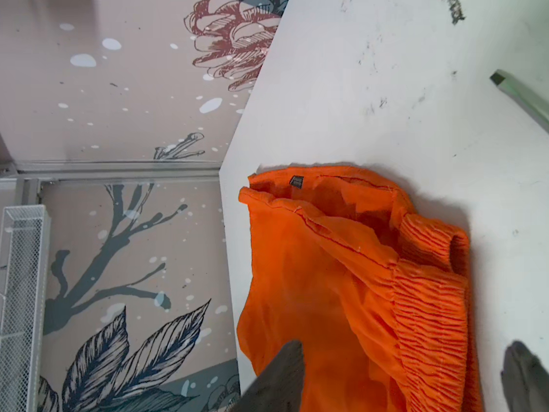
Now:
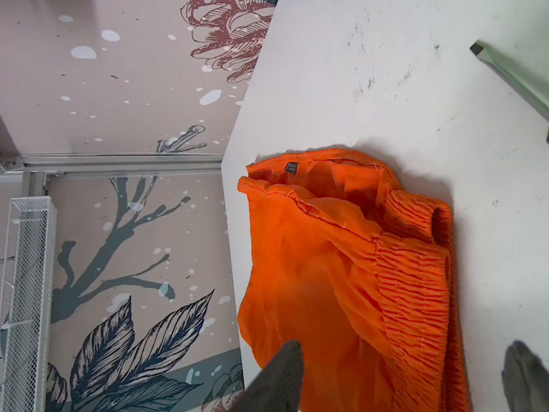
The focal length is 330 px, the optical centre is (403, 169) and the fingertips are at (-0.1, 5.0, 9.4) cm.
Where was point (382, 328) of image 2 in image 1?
[398, 355]
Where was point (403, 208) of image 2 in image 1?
[420, 234]
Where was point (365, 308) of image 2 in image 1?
[379, 334]
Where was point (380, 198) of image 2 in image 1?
[394, 221]
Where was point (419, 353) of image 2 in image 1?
[437, 383]
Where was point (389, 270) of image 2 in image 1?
[406, 298]
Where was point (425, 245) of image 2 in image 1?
[443, 273]
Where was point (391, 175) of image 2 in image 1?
[405, 197]
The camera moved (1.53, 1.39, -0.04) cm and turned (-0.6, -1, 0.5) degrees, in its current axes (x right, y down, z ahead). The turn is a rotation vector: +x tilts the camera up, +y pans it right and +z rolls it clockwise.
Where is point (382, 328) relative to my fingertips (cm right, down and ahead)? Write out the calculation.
Match in image 1: (398, 355)
Lens distortion: small
Corrected for the turn = (398, 355) rotated by (0.6, 1, -0.5) degrees = (405, 350)
Shift in x = 405 - 382 = 23 px
Pixels from centre = 405 - 403 = 2 px
Depth = (focal length × move right - pixels from centre × move ahead) / shift = (330 × 1.53 - 2 × (-0.04)) / 23 = (504.9 - (-0.08)) / 23 = 504.98 / 23 = 22.0 cm
Right of the camera ≈ -1.4 cm
Down from the camera ≈ 9.9 cm
Offset = (right, down, depth) - fingertips = (-1.4, 9.9, 22.0) - (-0.1, 5.0, 9.4) = (-1.3, 4.9, 12.6) cm
Between the fingers? no
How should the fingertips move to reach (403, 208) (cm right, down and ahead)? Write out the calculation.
Match in image 1: (420, 234)
Lens distortion: small
Corrected for the turn = (420, 234) rotated by (0.6, 1, -0.5) degrees = (426, 230)
Shift in x = 426 - 403 = 23 px
Pixels from centre = 426 - 403 = 23 px
Depth = (focal length × move right - pixels from centre × move ahead) / shift = (330 × 1.53 - 23 × (-0.04)) / 23 = (504.9 - (-0.92)) / 23 = 505.82 / 23 = 22.0 cm
Right of the camera = (x - centre x) × depth / focal length = (403 - 403) × 22.0 / 330 = 0.0 cm
Down from the camera = (y - centre y) × depth / focal length = (208 - 169) × 22.0 / 330 = 2.6 cm
Offset = (right, down, depth) - fingertips = (0.0, 2.6, 22.0) - (-0.1, 5.0, 9.4) = (0.1, -2.4, 12.6) cm
Between the fingers? no
